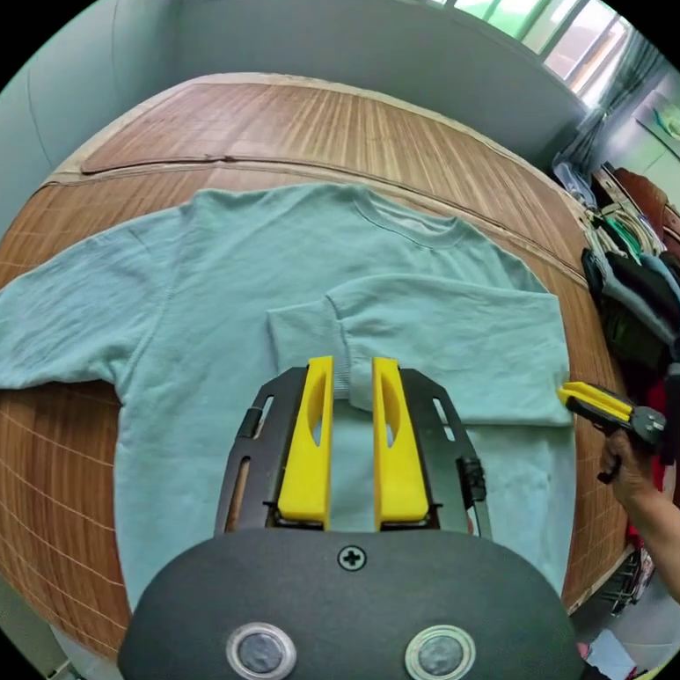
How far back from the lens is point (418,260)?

303 millimeters.

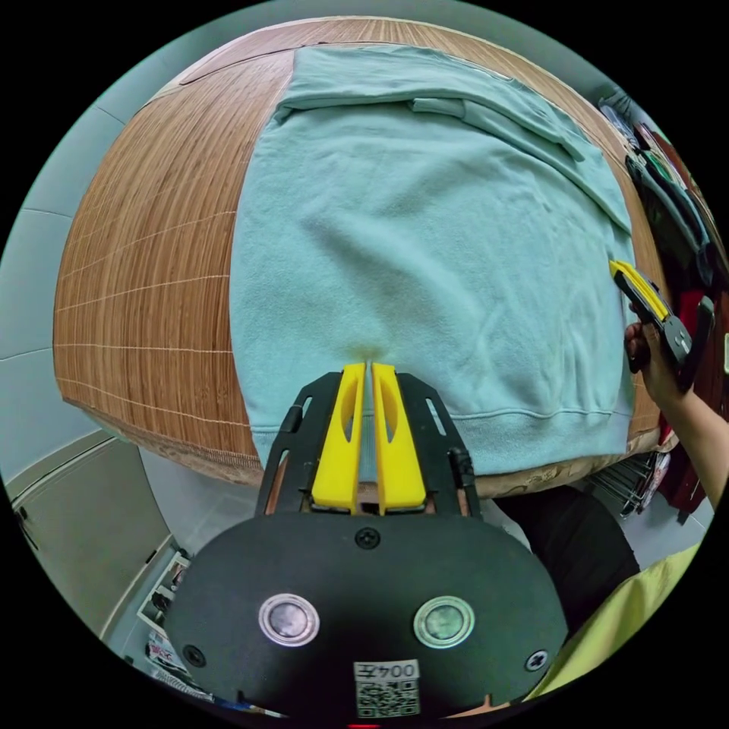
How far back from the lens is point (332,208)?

139 millimeters.

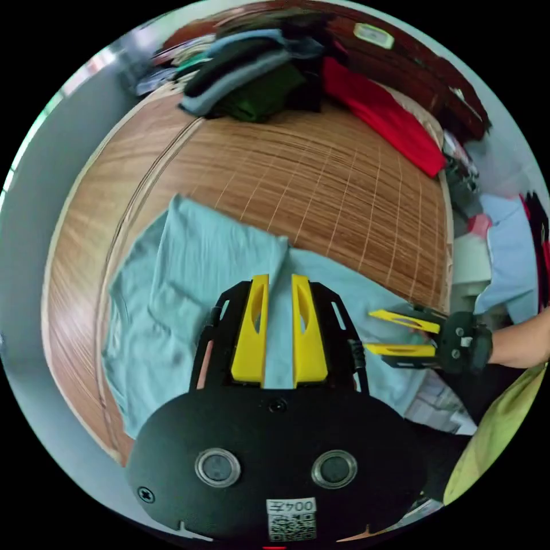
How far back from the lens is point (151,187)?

271 millimeters.

